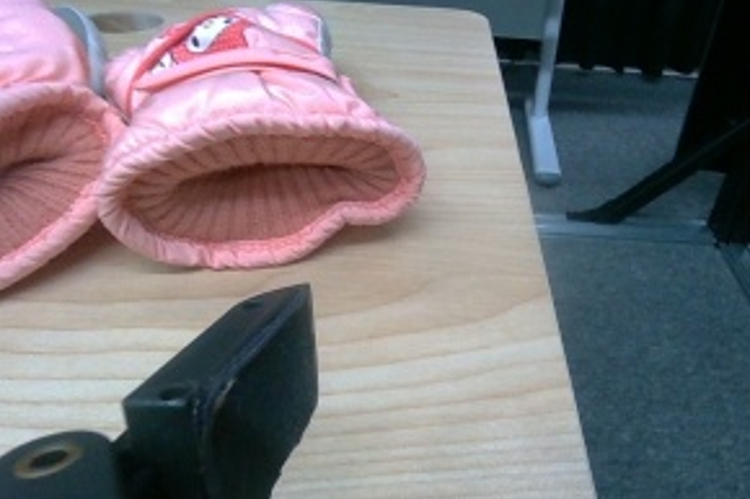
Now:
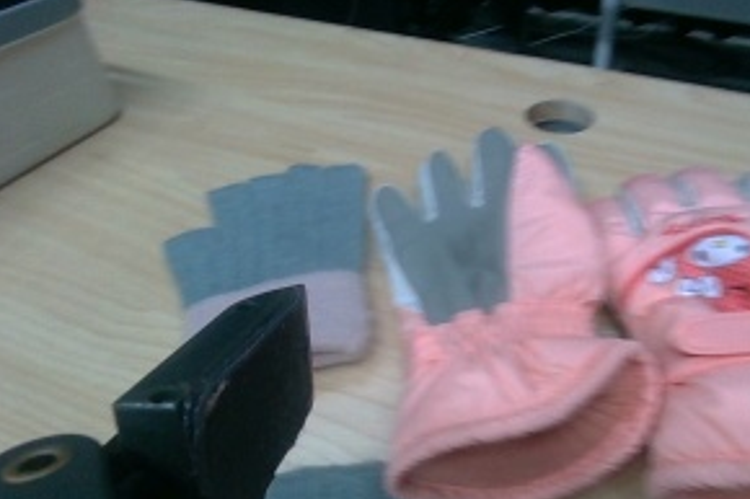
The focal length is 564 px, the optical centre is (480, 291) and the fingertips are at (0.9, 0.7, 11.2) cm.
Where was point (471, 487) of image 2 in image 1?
out of view
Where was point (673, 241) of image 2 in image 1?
[170, 39]
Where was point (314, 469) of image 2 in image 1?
out of view
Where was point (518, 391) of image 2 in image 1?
out of view
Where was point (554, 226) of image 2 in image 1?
[9, 27]
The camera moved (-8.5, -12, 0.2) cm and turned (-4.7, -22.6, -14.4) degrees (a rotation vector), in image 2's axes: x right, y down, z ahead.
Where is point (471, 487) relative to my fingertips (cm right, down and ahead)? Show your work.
Same point in image 1: out of view, so can't triangulate
Depth: about 20.2 cm
Right of the camera = (x - centre x) * depth / focal length = (471 - 480) * 20.2 / 564 = -0.3 cm
Down from the camera = (y - centre y) * depth / focal length = (487 - 291) * 20.2 / 564 = 7.0 cm
Offset = (right, down, depth) - fingertips = (-0.3, 7.0, 20.2) - (0.9, 0.7, 11.2) = (-1.2, 6.3, 9.0) cm
Would the fingertips close on that exact spot? no
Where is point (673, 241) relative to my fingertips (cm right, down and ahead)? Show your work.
Same point in image 1: (170, 39)
Lens distortion: small
Without the rotation = (170, 39) rotated by (4.7, 22.6, 14.4) degrees = (480, -28)
Shift in y = -28 - 241 = -269 px
Pixels from centre = -28 - 291 = -319 px
Depth = (focal length * move down - pixels from centre * move ahead) / shift = (564 * (-12) - (-319) * 0.2) / (-269) = (-6768 - (-63.8)) / (-269) = -6704.2 / (-269) = 24.9 cm
Right of the camera = (x - centre x) * depth / focal length = (673 - 480) * 24.9 / 564 = 8.5 cm
Down from the camera = (y - centre y) * depth / focal length = (241 - 291) * 24.9 / 564 = -2.2 cm
Offset = (right, down, depth) - fingertips = (8.5, -2.2, 24.9) - (0.9, 0.7, 11.2) = (7.6, -2.9, 13.7) cm
Would the fingertips close on that exact spot? no
